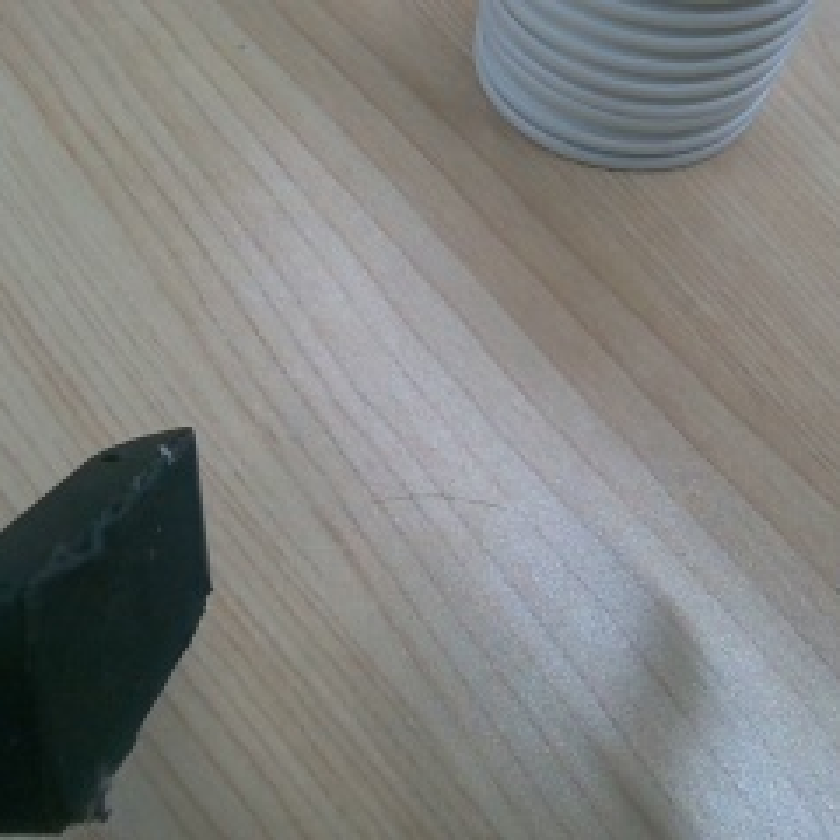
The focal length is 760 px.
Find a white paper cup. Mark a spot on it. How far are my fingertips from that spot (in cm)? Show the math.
Where the fingertips would meet: at (517, 463), depth ~ 11.2 cm
White paper cup: at (624, 78), depth ~ 15.3 cm
Ahead = object depth - fingertip depth = 15.3 - 11.2 = 4.1 cm
Right of the fingertips ~ 2.5 cm
Down from the fingertips ~ -7.5 cm
Total distance = sqrt(ahead**2 + right**2 + down**2) = sqrt(4.1**2 + 2.5**2 + (-7.5)**2) = 8.9 cm
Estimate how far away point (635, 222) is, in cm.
16.9
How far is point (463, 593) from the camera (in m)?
0.13
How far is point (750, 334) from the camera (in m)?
0.16
